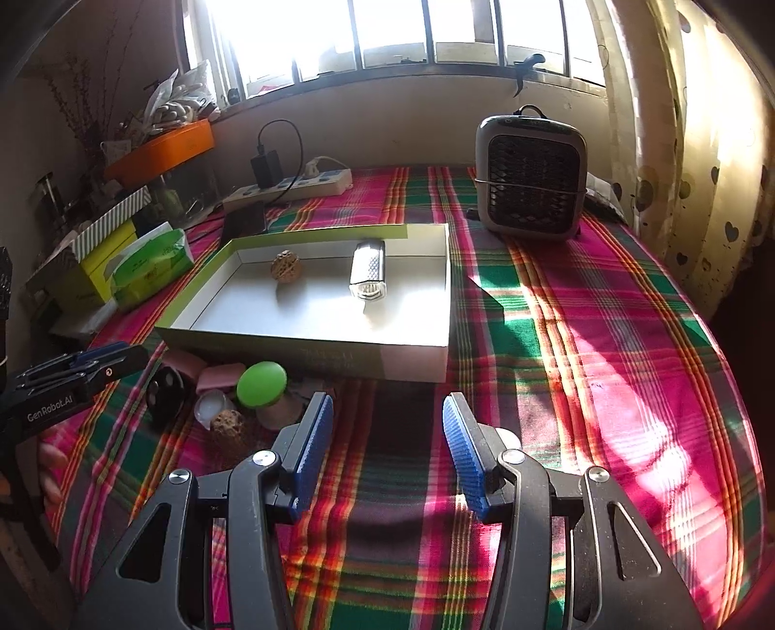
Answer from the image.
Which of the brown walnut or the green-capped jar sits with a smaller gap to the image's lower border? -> The green-capped jar
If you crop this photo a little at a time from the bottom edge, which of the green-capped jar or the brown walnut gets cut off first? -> The green-capped jar
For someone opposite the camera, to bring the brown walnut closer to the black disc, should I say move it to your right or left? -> Right
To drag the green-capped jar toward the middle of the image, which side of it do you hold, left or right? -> Right
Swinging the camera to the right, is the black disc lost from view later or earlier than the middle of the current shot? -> Earlier
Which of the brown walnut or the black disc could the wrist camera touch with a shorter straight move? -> The black disc
